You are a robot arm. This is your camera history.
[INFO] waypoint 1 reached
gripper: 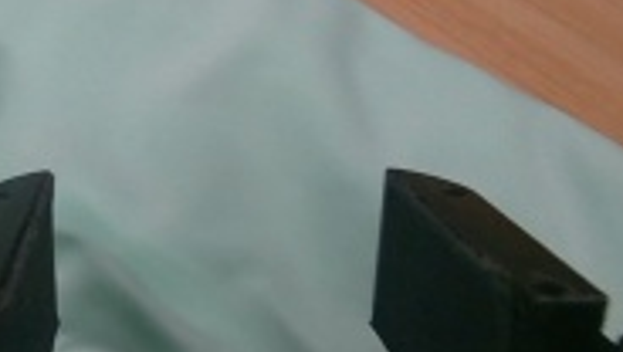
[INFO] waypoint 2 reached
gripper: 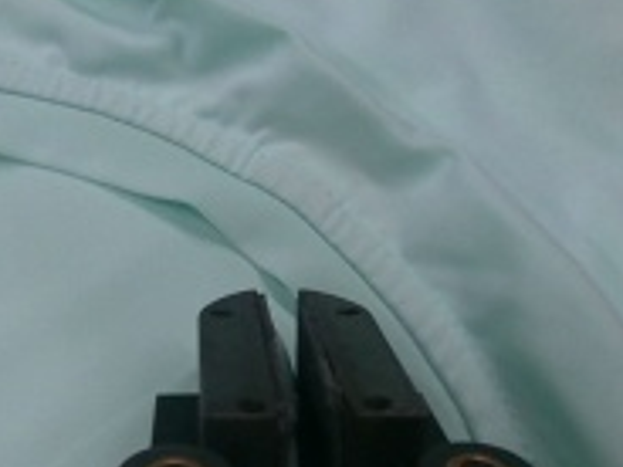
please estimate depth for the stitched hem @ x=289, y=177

Roughly 12.4 cm.

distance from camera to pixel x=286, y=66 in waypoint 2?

Roughly 13.7 cm.

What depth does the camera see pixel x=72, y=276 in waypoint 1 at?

Roughly 11.8 cm.

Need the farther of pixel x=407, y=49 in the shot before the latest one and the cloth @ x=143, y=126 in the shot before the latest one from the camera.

Pixel x=407, y=49 in the shot before the latest one.

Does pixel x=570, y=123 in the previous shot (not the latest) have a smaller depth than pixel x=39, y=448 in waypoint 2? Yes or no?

No.

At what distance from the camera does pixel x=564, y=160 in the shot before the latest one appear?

Roughly 16.6 cm.

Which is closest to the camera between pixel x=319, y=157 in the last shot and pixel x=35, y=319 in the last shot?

Pixel x=35, y=319 in the last shot.

